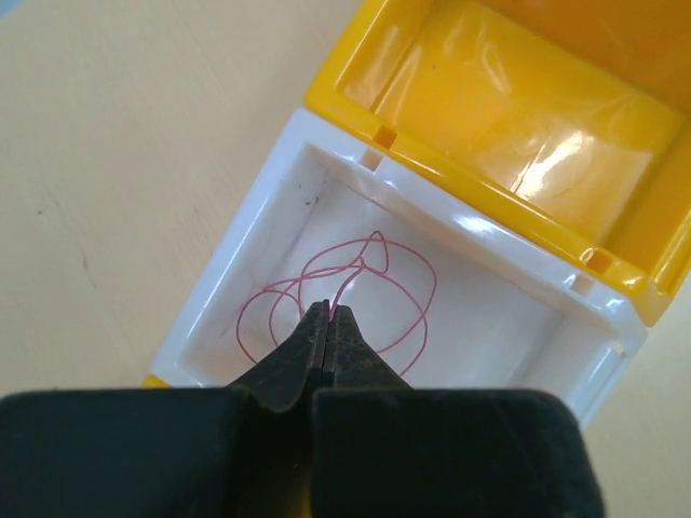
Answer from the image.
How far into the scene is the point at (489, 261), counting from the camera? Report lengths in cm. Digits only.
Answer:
18.3
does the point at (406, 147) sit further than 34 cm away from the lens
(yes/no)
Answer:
No.
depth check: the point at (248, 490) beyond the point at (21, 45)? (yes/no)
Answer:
No.
